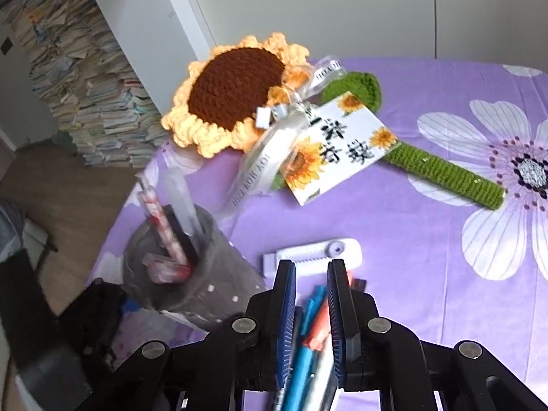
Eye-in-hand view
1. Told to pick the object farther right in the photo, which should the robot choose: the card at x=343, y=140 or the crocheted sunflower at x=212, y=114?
the card
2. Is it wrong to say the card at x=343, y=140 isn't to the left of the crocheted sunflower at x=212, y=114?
no
